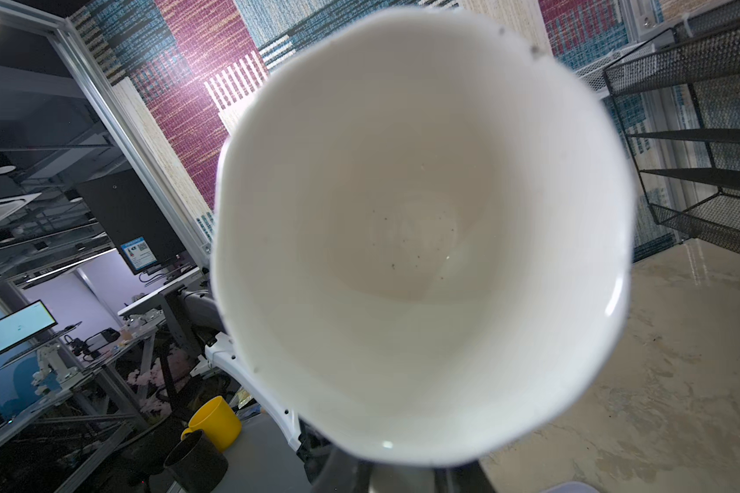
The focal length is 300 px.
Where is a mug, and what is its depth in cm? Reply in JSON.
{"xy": [213, 419], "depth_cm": 70.6}
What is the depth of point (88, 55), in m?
0.605
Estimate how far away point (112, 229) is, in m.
0.716
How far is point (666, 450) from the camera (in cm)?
34.5
